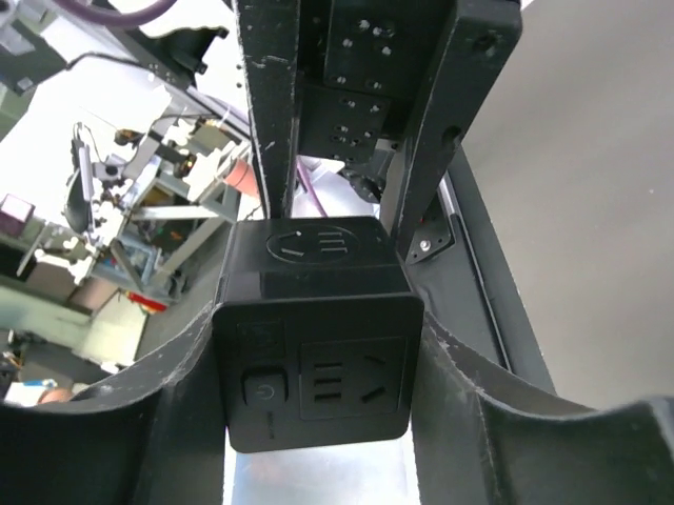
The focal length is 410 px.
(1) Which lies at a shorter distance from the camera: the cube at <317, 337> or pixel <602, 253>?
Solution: cube at <317, 337>
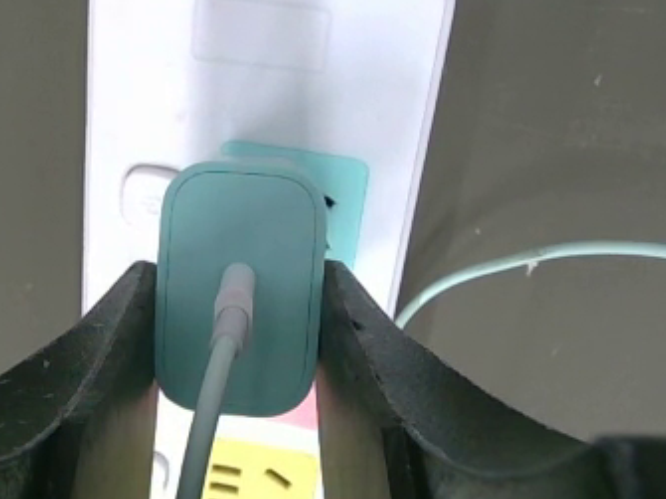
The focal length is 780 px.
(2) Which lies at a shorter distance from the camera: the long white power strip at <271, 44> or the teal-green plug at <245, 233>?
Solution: teal-green plug
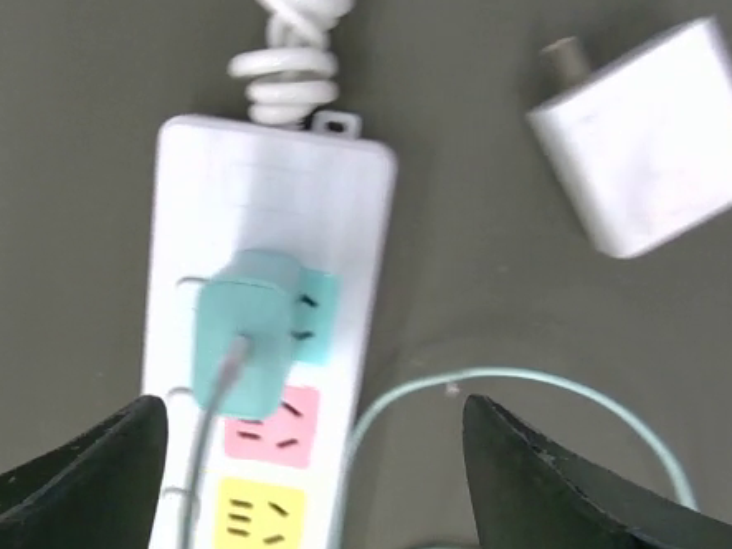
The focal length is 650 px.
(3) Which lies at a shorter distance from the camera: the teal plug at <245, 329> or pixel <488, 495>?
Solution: pixel <488, 495>
